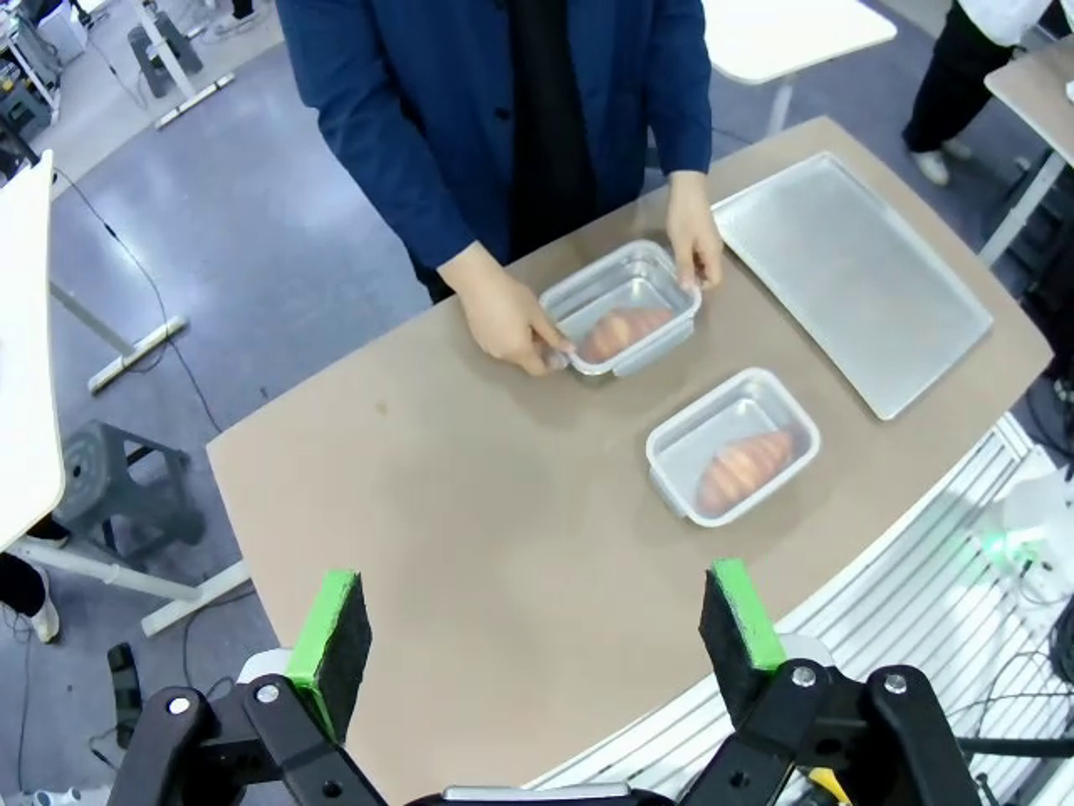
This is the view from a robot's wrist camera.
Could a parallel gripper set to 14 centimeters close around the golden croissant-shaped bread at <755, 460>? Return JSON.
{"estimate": true}
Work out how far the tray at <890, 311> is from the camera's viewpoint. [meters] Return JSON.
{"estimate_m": 0.784}
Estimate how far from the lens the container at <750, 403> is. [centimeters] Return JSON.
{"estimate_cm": 74.1}
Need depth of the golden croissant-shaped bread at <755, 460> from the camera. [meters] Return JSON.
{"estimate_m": 0.672}
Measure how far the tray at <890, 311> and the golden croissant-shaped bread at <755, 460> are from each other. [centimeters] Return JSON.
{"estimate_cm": 35.3}
